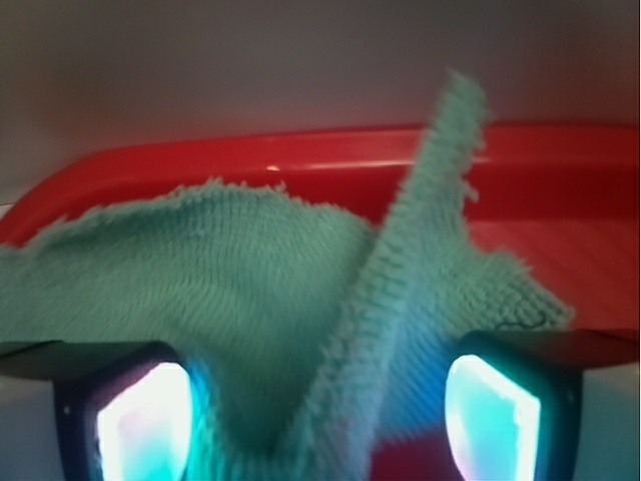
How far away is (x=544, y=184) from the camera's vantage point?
0.265 feet

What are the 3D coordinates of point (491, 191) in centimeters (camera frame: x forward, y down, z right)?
(8.2, -1.4, 4.8)

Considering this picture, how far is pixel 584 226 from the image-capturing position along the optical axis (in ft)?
0.277

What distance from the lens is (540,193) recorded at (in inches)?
3.25

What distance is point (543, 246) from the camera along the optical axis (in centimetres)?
8.4

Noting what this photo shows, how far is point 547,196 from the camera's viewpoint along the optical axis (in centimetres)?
8.3

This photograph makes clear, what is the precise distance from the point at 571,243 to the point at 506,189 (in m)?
0.024

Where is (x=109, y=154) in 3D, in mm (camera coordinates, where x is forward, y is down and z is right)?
(96, -27, -58)

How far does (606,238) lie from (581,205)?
12mm

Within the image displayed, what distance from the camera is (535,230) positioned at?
85mm

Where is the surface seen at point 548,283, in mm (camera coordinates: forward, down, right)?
(81, 10, 62)

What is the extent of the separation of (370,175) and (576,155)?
5.1cm

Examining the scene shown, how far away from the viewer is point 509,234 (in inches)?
3.29

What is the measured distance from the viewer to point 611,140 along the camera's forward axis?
75 mm

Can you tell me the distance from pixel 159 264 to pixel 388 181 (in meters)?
0.063

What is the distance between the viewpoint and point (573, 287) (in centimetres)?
8.1

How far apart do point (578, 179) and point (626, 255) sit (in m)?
0.027
